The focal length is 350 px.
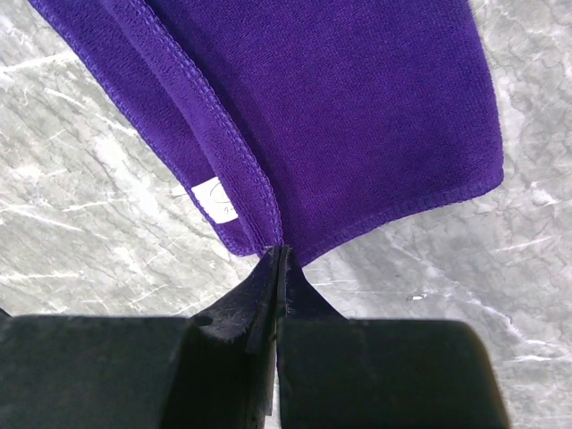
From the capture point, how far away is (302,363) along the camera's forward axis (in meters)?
0.031

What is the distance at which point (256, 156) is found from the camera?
16.6 centimetres

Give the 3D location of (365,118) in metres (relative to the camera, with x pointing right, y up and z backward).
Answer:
(0.032, 0.041, -0.154)

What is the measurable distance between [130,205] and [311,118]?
0.115 m

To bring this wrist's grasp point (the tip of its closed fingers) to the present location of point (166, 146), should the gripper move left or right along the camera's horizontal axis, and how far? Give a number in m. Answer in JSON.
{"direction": "left", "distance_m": 0.057}

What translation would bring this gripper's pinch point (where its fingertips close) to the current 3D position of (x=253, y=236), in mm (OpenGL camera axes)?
(-15, 6, -30)

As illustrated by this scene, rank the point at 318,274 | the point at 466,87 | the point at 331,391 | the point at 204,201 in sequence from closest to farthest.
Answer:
the point at 331,391, the point at 466,87, the point at 204,201, the point at 318,274

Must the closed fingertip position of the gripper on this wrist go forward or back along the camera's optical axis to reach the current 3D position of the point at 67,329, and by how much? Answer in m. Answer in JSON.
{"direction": "back", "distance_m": 0.116}

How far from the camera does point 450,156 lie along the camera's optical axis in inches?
6.11

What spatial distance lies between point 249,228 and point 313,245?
3.5 centimetres

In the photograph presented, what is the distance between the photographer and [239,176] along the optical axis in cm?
16.6

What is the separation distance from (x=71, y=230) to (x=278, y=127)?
0.148m

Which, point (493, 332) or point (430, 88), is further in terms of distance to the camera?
point (493, 332)

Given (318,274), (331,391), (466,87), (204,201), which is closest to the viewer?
(331,391)

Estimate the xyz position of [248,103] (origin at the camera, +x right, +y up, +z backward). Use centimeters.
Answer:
(-2.0, 4.9, -15.6)

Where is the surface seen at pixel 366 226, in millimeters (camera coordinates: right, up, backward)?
(37, -7, -177)

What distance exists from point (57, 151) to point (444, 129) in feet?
0.636

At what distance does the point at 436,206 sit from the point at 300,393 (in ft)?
0.504

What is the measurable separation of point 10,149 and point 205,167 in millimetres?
111

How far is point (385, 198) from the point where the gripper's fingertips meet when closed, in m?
0.060

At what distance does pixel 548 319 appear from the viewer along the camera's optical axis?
20.8cm

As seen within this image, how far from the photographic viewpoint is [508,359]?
0.229m

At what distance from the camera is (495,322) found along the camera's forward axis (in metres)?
0.213

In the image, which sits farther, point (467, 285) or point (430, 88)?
point (467, 285)

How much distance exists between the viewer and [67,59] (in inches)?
6.28

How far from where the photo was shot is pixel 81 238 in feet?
0.707

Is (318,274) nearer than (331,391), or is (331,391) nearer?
(331,391)
